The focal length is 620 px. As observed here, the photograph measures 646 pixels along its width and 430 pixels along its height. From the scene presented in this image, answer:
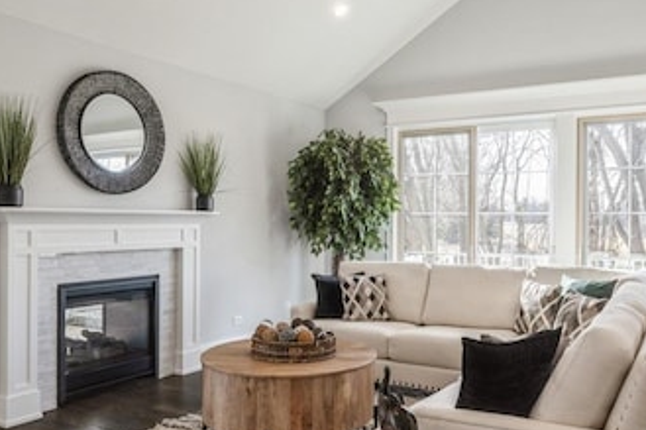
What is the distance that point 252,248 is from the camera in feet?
20.9

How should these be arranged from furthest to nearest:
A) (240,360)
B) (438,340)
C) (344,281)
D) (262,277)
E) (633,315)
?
1. (262,277)
2. (344,281)
3. (438,340)
4. (240,360)
5. (633,315)

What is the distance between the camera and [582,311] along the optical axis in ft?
12.4

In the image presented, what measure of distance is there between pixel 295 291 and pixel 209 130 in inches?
85.9

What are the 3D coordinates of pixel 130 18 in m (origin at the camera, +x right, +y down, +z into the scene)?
(-1.43, -1.47, 4.73)

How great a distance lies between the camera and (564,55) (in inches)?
234

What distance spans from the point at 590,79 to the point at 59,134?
15.1 ft

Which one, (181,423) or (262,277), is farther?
(262,277)

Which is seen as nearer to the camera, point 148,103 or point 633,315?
point 633,315

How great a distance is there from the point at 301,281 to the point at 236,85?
2.34 m

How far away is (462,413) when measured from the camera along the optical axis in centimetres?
236

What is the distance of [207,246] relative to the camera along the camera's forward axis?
581 centimetres

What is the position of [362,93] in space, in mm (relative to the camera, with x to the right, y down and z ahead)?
(464, -1403, 7133)

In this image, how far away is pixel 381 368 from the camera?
466 centimetres

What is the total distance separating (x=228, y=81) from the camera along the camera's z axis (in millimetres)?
6008

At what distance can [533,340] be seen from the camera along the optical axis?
2.39m

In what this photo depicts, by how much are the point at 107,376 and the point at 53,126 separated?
1933mm

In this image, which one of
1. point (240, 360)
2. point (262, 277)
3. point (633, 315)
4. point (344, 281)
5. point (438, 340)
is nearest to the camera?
point (633, 315)

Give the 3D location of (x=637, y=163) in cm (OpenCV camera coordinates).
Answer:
(296, -48, 570)

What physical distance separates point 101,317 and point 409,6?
13.4ft

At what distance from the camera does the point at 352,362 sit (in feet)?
11.9

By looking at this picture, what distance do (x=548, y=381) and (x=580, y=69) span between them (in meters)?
4.35

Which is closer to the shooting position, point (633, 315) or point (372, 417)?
point (633, 315)
